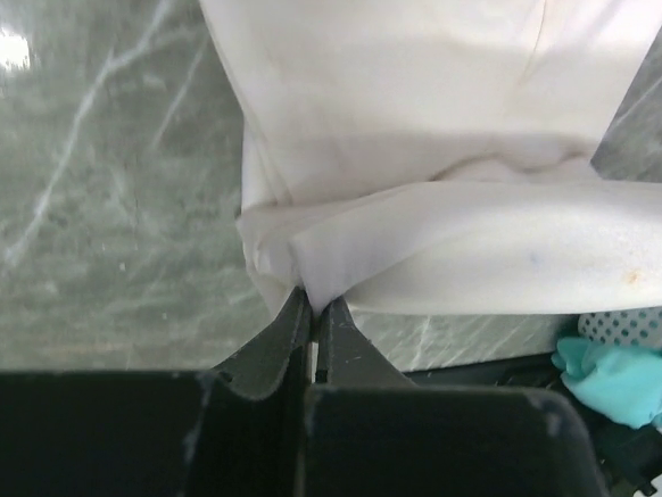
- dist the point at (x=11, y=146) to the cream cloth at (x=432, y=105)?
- 19.9cm
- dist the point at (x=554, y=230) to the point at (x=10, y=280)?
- 24.1cm
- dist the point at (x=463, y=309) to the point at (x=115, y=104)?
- 16.2cm
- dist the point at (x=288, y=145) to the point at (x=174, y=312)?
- 12.1cm
